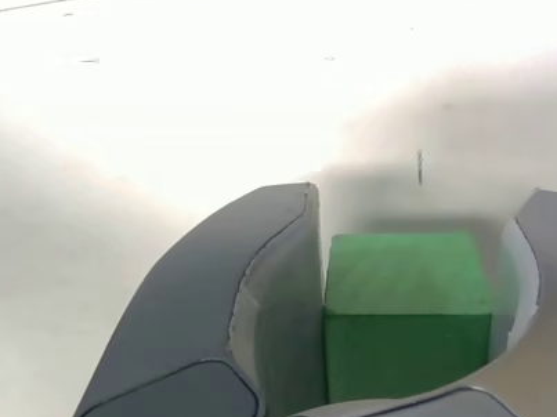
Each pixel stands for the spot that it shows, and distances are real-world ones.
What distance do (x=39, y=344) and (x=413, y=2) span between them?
0.226m

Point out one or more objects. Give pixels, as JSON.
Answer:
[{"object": "green cube", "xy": [409, 307]}]

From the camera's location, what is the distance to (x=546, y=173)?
0.589 feet

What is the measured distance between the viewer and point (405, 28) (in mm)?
172

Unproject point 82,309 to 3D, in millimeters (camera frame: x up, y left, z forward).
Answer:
(-47, 89, 249)

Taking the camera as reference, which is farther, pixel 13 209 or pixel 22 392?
pixel 22 392

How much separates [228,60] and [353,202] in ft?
0.218

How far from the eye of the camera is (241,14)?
0.595 ft

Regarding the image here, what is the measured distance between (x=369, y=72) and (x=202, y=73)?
5.8 cm

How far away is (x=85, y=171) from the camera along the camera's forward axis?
0.219 metres

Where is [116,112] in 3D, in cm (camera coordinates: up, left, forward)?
(3.5, 5.9, 20.6)

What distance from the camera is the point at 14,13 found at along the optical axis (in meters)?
0.198

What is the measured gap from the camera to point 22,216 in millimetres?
235

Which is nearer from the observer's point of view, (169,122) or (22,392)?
(169,122)

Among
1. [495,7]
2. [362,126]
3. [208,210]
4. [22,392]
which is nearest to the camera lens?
[495,7]

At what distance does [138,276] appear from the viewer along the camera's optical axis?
0.235 metres

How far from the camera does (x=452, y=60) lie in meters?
0.172

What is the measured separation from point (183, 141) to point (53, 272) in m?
0.092
